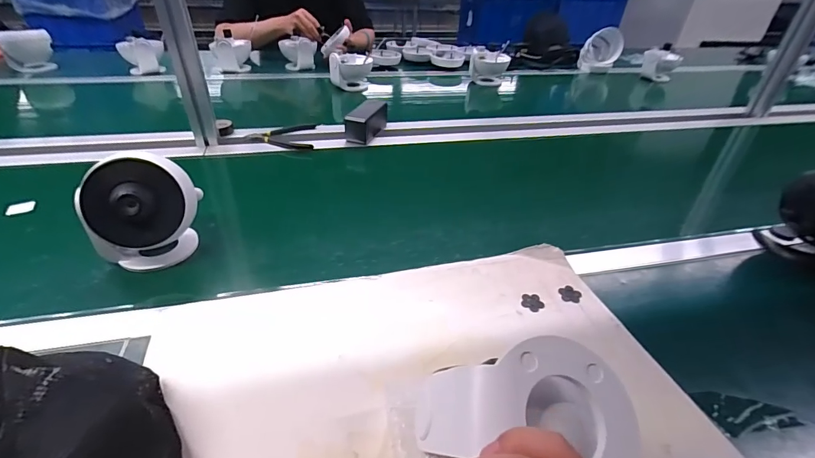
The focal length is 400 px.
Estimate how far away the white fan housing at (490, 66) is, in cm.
125.7
